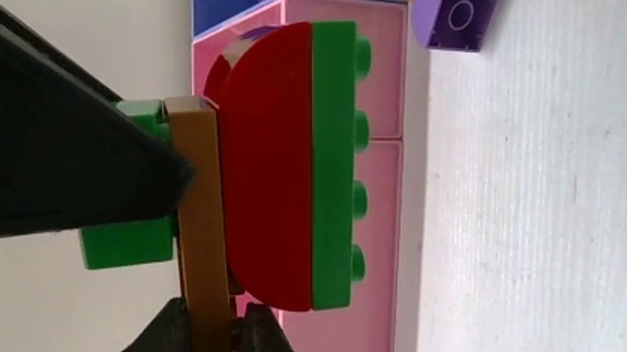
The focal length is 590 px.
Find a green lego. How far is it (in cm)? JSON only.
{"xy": [341, 53], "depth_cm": 10.8}
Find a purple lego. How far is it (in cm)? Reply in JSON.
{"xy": [455, 3], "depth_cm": 26.1}
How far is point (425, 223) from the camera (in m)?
0.324
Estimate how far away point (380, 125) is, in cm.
33.3
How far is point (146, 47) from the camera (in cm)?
65.3
